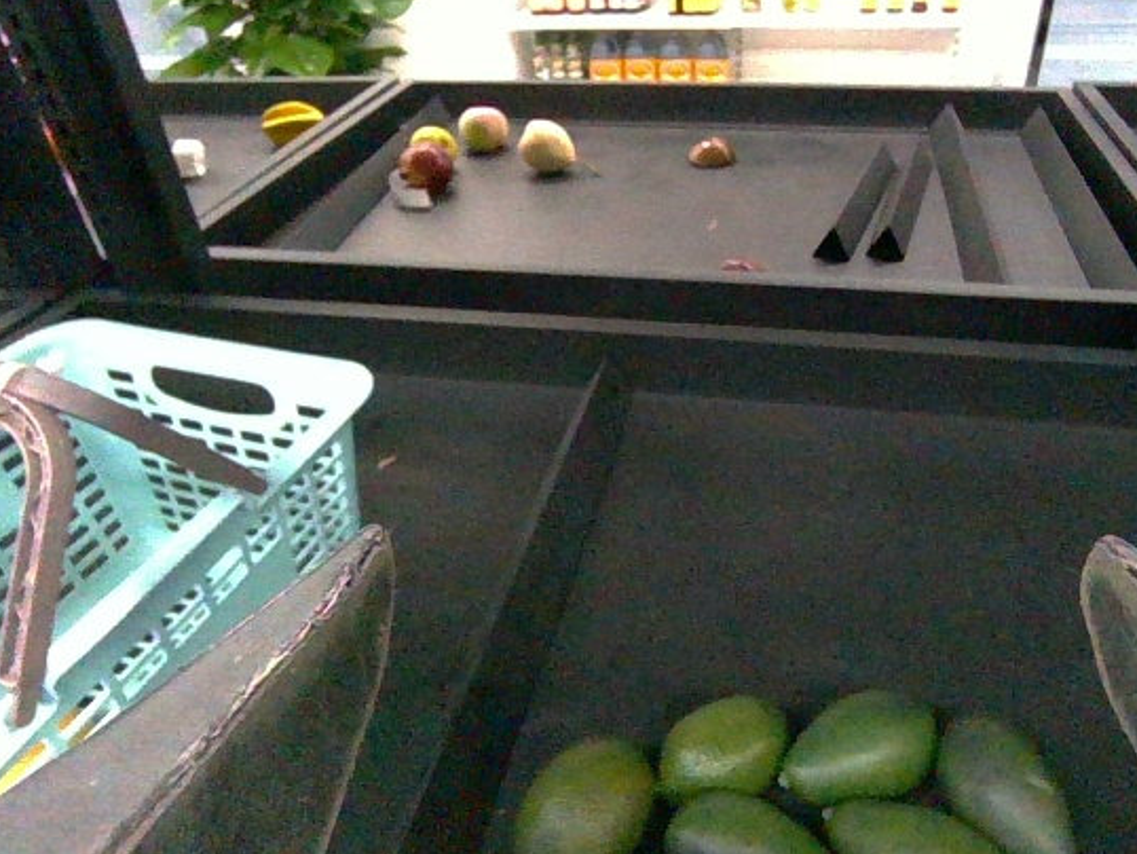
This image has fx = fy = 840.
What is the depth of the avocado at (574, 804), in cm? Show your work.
Actual size ≈ 7.2 cm
Opposite edges: (523, 804), (651, 804)
Size in pixels = 651 − 523 = 128 px
Distance from the camera = focal length × actual size ÷ size in pixels = 840 × 7.2 ÷ 128 = 47.2 cm
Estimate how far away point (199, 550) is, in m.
0.427
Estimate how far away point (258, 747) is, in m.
0.072
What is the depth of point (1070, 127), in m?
1.301
